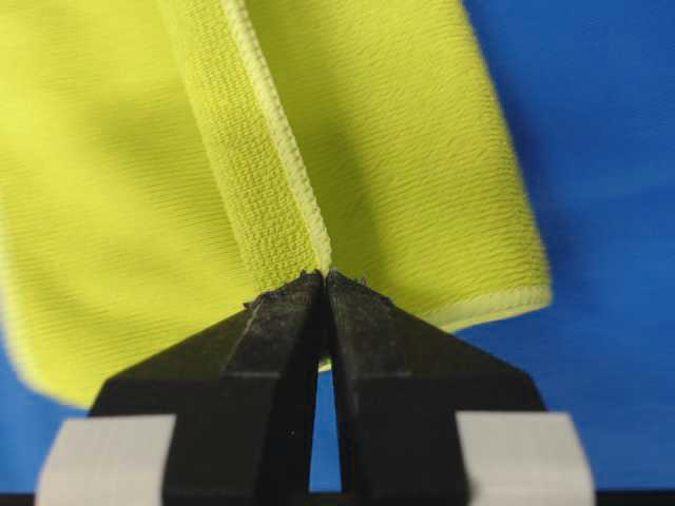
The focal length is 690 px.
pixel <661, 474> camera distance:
20.5 cm
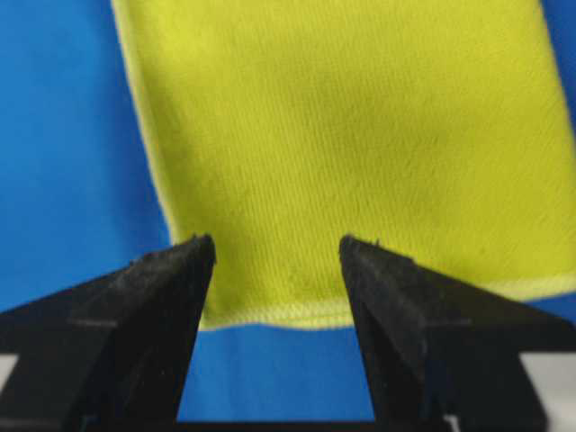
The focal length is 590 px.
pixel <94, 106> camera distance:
24.0 cm
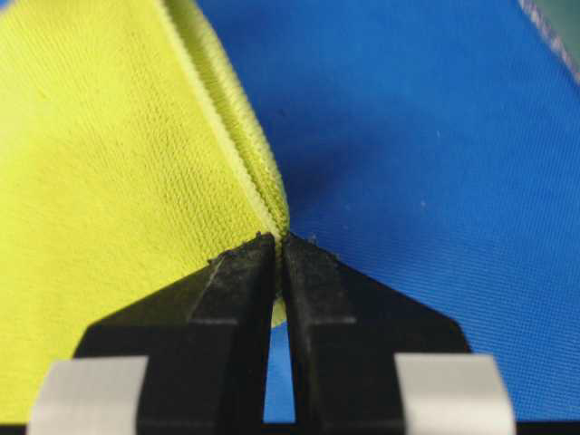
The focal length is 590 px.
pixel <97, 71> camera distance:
19.7 cm
